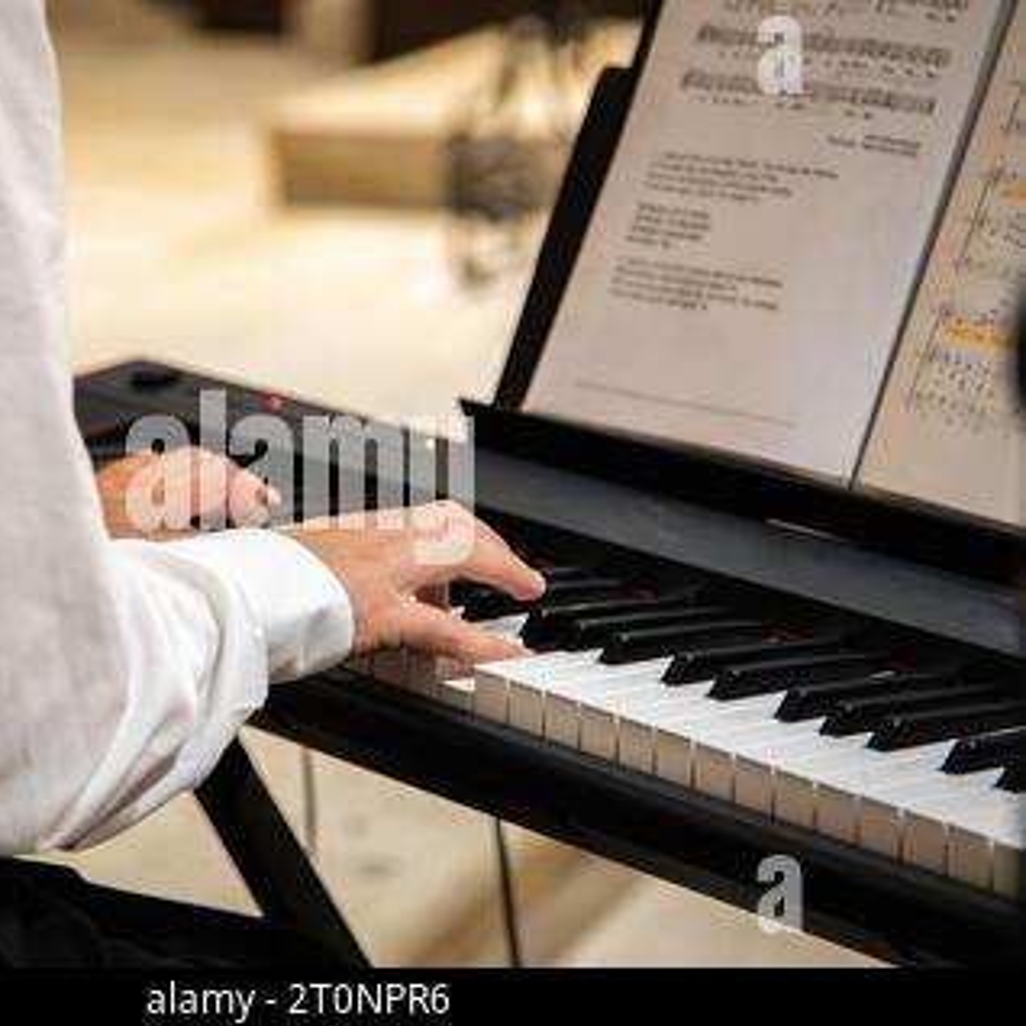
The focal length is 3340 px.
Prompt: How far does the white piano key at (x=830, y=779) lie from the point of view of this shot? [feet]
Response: 5.4

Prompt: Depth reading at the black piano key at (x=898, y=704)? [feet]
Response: 5.7

